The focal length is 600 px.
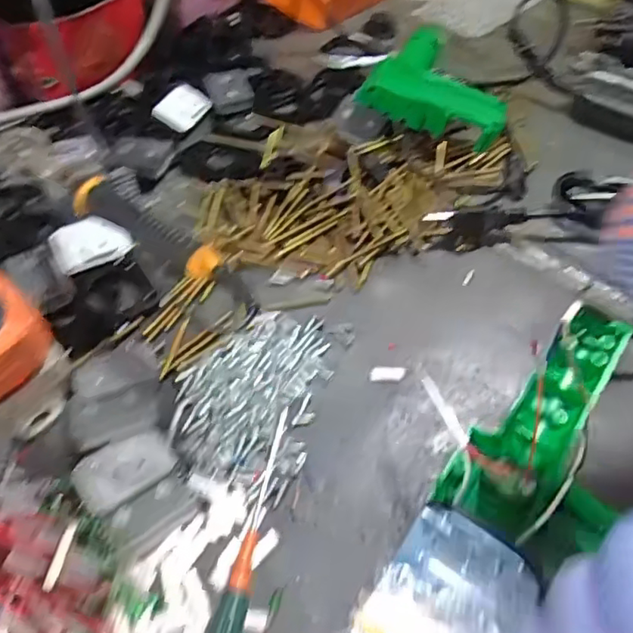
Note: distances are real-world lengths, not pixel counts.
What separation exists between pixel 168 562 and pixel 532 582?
16.7cm

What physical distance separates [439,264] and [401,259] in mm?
27

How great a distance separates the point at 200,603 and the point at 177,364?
0.132 meters

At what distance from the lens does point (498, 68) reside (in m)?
0.600

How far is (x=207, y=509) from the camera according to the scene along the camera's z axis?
0.310m

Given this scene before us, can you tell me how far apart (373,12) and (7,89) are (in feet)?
1.273

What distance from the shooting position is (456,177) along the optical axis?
1.579ft

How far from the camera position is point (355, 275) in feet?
1.359

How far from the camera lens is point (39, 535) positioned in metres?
0.297

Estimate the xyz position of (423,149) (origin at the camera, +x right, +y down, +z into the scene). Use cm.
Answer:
(9.0, -14.2, 50.2)

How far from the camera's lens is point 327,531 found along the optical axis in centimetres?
31.7

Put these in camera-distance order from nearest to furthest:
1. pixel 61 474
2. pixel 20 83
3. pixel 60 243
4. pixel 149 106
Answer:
pixel 61 474, pixel 60 243, pixel 20 83, pixel 149 106

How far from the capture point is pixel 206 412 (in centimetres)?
34.5

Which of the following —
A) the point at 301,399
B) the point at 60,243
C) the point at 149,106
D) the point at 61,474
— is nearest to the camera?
the point at 61,474

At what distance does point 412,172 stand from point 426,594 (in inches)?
12.20

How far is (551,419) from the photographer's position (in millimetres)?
336

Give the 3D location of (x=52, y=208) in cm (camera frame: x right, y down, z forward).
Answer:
(-18.9, -7.7, 41.1)

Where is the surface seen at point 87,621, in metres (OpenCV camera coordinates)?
(-0.105, 0.139, 0.279)

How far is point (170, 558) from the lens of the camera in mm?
299

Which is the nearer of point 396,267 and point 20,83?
point 396,267

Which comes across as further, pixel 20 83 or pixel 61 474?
pixel 20 83

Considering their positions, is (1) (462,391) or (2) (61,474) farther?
(1) (462,391)

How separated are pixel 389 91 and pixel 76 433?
1.137 ft
